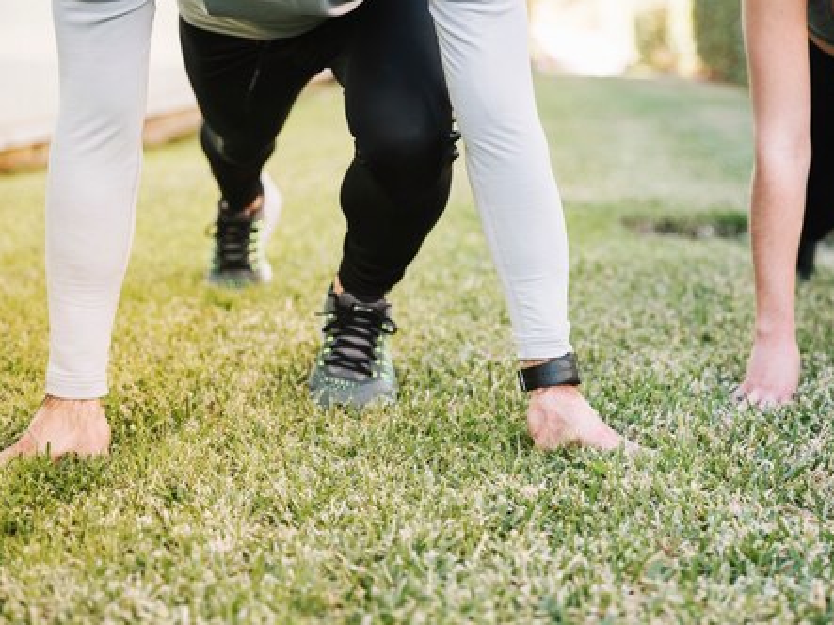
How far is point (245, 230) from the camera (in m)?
3.078
